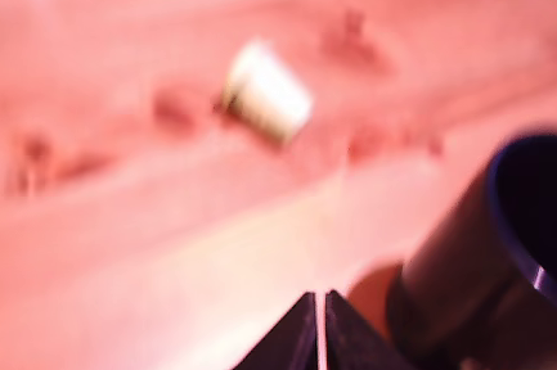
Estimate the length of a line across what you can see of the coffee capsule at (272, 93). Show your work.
True span ≈ 5.4 cm
Edges: (230, 65), (309, 118)
Apparent span = sqrt((309 - 230)^2 + (118 - 65)^2) = 95 px
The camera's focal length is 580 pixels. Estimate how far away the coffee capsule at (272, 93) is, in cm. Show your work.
Depth = focal length * true span / apparent span = 580 * 5.4 / 95 = 33.0 cm
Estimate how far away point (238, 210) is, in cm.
27.7
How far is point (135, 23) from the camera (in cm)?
33.1
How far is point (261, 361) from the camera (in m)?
0.10
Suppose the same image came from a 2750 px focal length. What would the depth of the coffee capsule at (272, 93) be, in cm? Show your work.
Depth = focal length * true span / apparent span = 2750 * 5.4 / 95 = 156.3 cm
